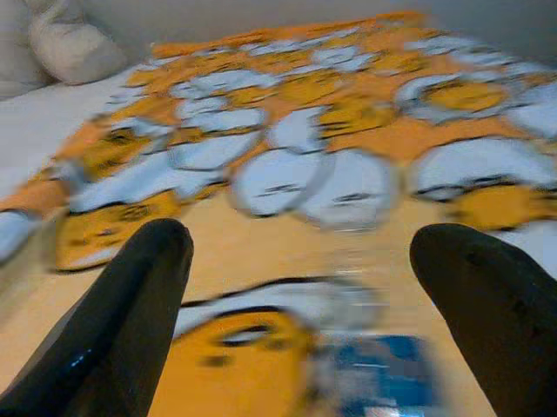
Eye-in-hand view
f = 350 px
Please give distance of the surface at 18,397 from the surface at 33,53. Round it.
119 centimeters

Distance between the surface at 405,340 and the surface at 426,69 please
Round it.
54 centimeters

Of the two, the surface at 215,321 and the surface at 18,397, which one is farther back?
The surface at 215,321

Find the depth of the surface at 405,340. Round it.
21 centimeters

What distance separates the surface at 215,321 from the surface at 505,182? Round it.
28 centimeters

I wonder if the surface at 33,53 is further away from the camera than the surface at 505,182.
Yep

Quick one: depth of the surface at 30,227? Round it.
38 centimeters

